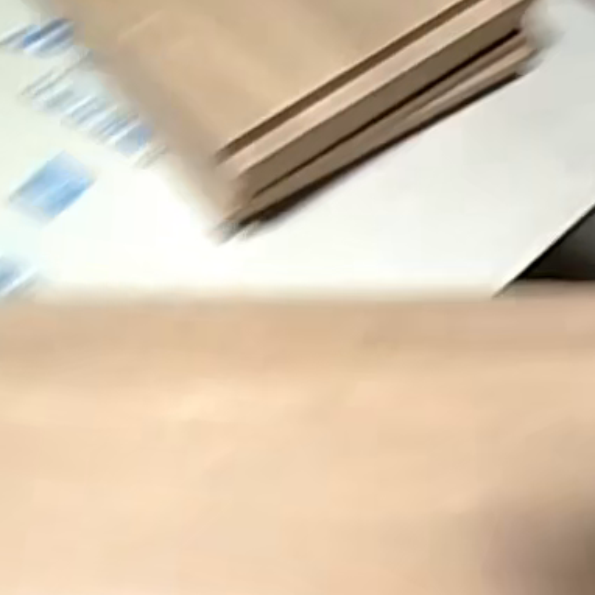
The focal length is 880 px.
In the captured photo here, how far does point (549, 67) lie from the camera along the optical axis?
58.9cm

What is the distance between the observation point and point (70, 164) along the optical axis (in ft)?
1.701

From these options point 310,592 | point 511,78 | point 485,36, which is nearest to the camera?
point 310,592

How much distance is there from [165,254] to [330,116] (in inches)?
4.76

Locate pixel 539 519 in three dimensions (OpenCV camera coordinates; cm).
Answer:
(11.2, 10.1, 43.1)

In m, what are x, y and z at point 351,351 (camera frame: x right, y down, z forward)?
(0.028, 0.027, 0.469)

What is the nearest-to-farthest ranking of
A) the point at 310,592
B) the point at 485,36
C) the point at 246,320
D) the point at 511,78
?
the point at 310,592 → the point at 246,320 → the point at 485,36 → the point at 511,78

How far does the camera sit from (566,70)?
1.944 ft

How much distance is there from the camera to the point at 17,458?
0.441 meters

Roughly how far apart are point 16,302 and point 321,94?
0.660ft

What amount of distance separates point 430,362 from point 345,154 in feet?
0.438

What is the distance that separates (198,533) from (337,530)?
0.212 feet

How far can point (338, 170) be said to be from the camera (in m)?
0.527

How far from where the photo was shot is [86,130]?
1.826 ft

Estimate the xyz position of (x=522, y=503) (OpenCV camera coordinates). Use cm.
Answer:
(10.5, 9.5, 43.5)

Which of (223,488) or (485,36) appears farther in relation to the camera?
(485,36)

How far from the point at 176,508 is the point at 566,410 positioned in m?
0.198

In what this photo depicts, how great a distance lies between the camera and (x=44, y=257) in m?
0.497

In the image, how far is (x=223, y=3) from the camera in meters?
0.488

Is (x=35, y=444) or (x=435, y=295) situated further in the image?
(x=435, y=295)

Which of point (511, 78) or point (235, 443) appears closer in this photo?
point (235, 443)

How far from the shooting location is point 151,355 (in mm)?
462

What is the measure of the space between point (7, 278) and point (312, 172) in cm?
18.3
